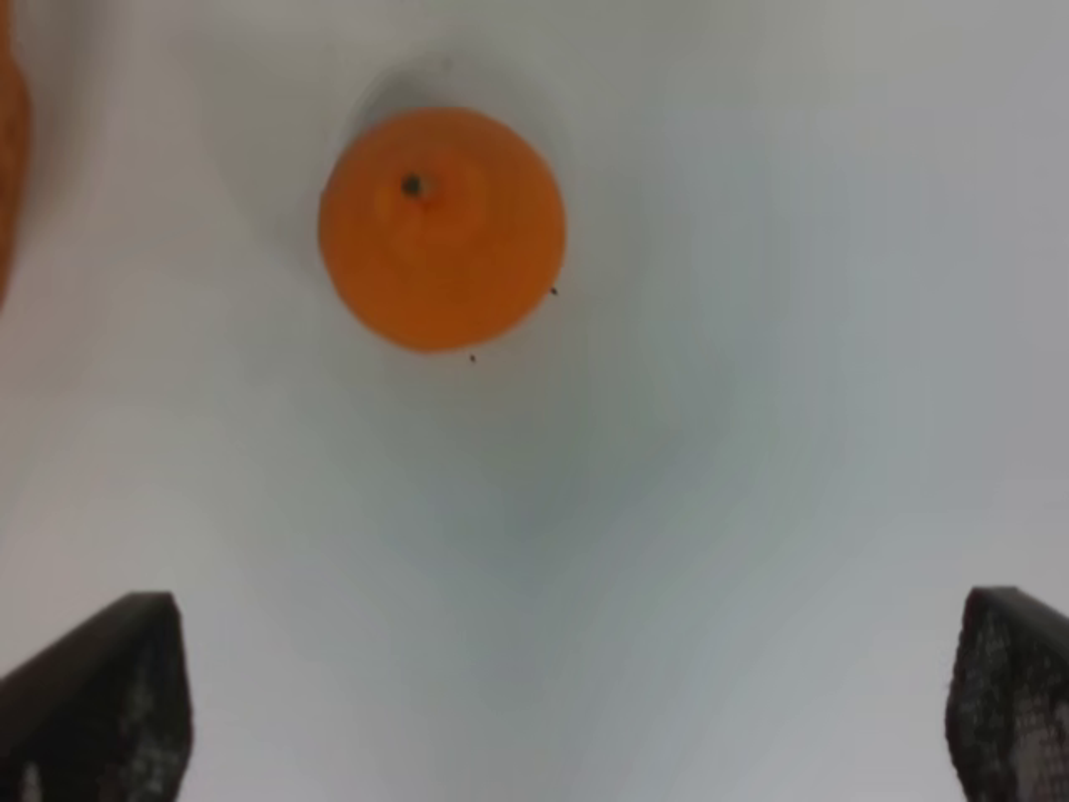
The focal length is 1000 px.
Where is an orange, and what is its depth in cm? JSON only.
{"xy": [440, 208], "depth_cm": 31.0}
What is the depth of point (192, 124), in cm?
39.7
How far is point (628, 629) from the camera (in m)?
0.361
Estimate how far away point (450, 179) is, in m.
0.314
